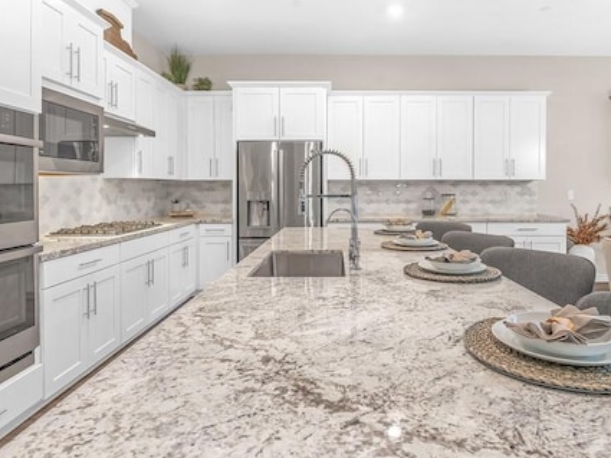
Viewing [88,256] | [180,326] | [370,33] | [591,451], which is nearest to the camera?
[591,451]

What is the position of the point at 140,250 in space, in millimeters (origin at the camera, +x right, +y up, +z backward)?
(-1243, -159, -3547)

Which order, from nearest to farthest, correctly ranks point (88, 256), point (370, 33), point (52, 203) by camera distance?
point (88, 256), point (52, 203), point (370, 33)

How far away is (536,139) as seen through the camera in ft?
15.6

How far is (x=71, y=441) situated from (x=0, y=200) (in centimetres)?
189

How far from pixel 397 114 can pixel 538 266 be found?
3.60 meters

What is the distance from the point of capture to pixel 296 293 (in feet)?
4.13

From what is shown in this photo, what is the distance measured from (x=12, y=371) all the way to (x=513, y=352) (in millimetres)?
2291

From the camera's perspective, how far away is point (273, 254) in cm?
216

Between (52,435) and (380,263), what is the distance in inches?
52.5

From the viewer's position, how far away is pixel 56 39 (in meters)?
2.72

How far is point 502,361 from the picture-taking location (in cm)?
70

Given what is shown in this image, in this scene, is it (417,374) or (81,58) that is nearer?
(417,374)

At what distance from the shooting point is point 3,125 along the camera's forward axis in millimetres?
2087

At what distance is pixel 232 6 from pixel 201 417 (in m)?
4.11

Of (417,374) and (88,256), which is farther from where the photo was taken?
(88,256)

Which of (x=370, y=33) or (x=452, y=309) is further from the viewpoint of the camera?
(x=370, y=33)

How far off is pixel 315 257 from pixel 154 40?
3.97 m

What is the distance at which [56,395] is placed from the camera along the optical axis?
266cm

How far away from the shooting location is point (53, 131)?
2.62m

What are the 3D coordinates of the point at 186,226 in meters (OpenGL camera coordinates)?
(-1.16, 0.03, -4.55)

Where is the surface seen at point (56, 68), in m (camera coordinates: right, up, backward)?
(-1.43, 0.94, -2.71)

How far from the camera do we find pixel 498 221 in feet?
15.0
